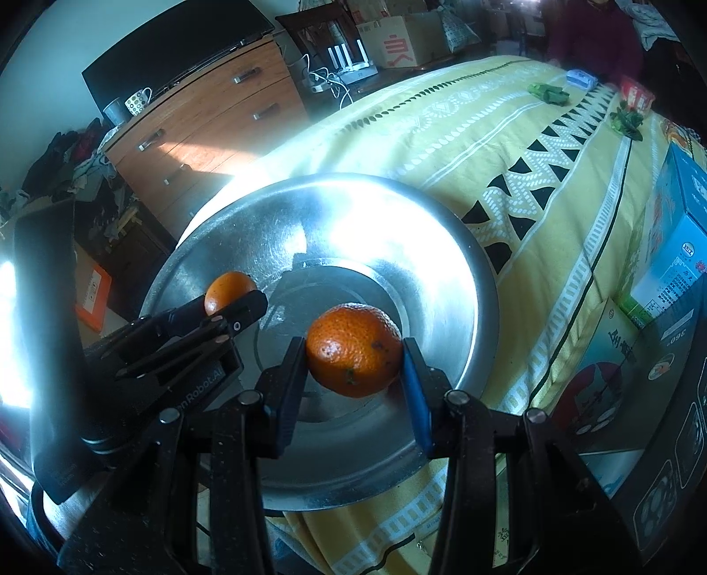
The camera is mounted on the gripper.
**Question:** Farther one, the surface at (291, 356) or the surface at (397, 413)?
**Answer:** Seen from the camera, of the surface at (291, 356) and the surface at (397, 413) the further one is the surface at (397, 413).

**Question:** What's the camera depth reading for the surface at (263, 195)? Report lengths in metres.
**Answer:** The surface at (263, 195) sits 0.264m from the camera.

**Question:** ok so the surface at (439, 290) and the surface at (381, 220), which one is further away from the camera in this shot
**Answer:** Ranking the surface at (439, 290) and the surface at (381, 220) by depth, the farther comes out as the surface at (381, 220).

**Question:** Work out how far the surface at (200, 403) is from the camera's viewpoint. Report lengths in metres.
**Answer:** As far as I can tell, the surface at (200, 403) is 0.088m from the camera.

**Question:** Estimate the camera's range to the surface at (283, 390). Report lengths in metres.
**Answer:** In this image, the depth of the surface at (283, 390) is roughly 0.082m.

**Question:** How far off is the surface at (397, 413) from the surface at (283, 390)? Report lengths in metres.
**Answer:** The actual distance between the surface at (283, 390) and the surface at (397, 413) is close to 0.120m.

